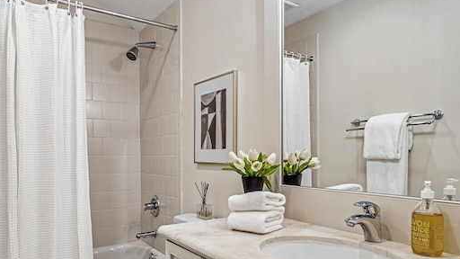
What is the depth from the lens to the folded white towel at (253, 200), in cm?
124.7
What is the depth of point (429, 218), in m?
0.89
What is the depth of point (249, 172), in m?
1.31
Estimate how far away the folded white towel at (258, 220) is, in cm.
121.1
